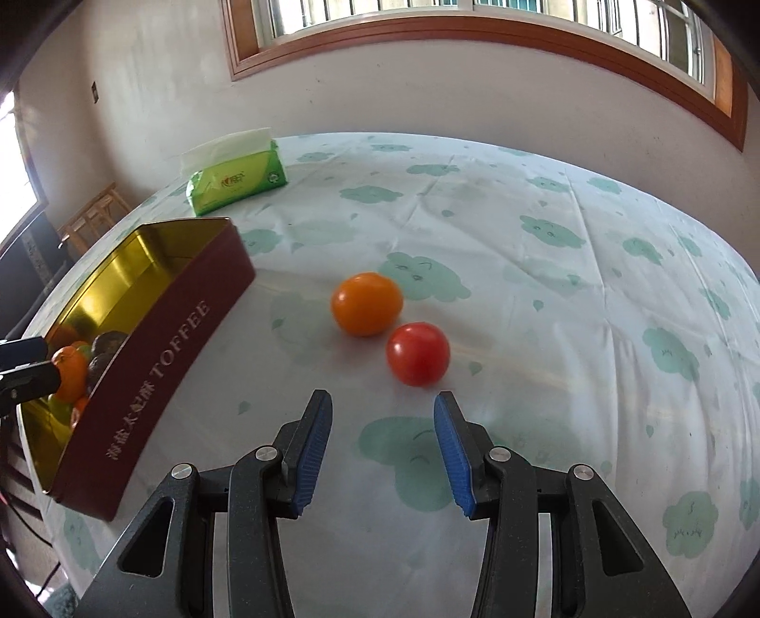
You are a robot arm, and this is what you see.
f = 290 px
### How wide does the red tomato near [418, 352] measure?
~3.0 cm

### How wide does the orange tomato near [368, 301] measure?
~3.8 cm

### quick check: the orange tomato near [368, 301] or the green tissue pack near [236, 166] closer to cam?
the orange tomato

